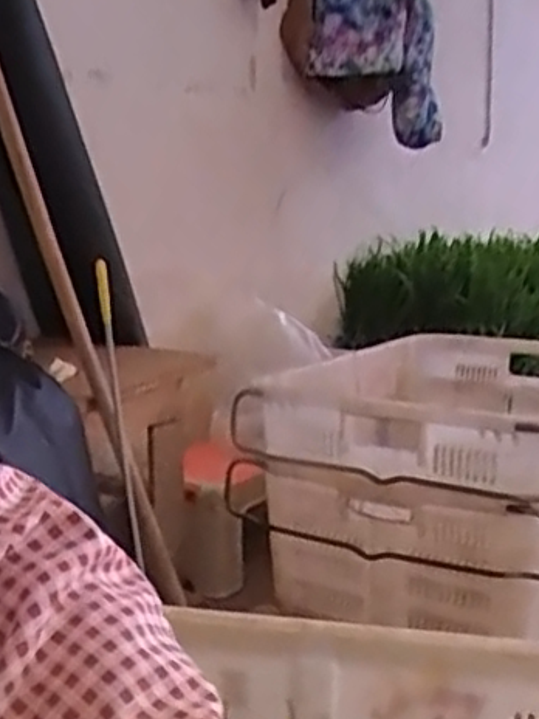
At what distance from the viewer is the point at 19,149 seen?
1102 millimetres

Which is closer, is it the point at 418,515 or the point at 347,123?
the point at 418,515

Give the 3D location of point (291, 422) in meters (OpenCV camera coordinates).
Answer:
(0.033, 0.093, 1.396)

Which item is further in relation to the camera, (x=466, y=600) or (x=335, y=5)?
(x=335, y=5)

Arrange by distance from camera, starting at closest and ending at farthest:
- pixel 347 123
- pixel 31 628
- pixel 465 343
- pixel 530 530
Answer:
pixel 31 628, pixel 530 530, pixel 465 343, pixel 347 123

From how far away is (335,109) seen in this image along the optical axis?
2186 mm

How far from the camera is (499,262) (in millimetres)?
2615

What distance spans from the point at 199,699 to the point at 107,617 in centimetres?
4.3

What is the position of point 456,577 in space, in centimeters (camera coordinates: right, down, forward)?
(25.6, 29.7, 127.7)

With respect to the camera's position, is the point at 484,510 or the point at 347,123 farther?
the point at 347,123

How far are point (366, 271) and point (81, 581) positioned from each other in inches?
88.23

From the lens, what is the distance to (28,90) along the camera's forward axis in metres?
1.391

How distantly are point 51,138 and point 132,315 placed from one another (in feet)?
0.958

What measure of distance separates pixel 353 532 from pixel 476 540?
182 mm

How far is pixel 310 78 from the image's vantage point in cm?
210.9

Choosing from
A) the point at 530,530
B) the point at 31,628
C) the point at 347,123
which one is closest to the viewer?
the point at 31,628

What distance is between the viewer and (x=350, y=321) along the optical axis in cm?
260.1

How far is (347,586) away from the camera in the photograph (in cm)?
137.4

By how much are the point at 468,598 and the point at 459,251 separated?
1.540 m

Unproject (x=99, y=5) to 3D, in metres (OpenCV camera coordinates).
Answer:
(-0.277, -0.571, 1.624)

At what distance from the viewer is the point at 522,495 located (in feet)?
4.000

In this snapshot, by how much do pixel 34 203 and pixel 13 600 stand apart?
2.828ft

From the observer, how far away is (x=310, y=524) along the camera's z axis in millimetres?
1379
